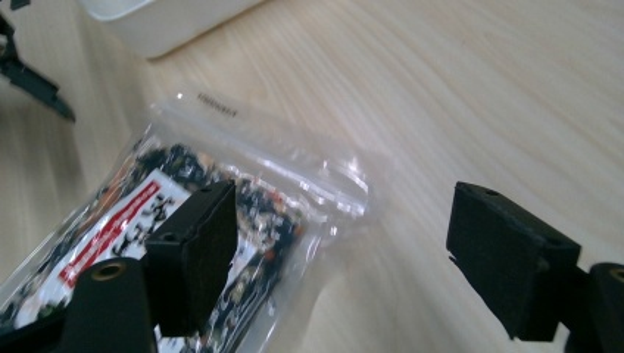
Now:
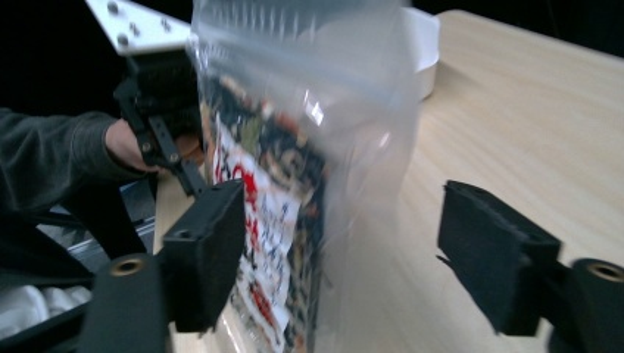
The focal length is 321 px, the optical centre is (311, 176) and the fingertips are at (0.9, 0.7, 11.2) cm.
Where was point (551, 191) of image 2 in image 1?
[488, 104]
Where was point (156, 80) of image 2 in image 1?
out of view
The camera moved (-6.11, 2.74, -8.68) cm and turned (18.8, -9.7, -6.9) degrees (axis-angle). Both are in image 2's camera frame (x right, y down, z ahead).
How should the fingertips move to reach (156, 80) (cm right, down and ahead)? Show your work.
In image 1: out of view, so can't triangulate
Depth by eye ≈ 25.0 cm
Right of the camera = (x - centre x) · depth / focal length = (156 - 311) · 25.0 / 321 = -12.1 cm
Down from the camera = (y - centre y) · depth / focal length = (80 - 176) · 25.0 / 321 = -7.5 cm
Offset = (right, down, depth) - fingertips = (-12.1, -7.5, 25.0) - (0.9, 0.7, 11.2) = (-13.0, -8.2, 13.8) cm
Would closing now pinch that exact spot? no
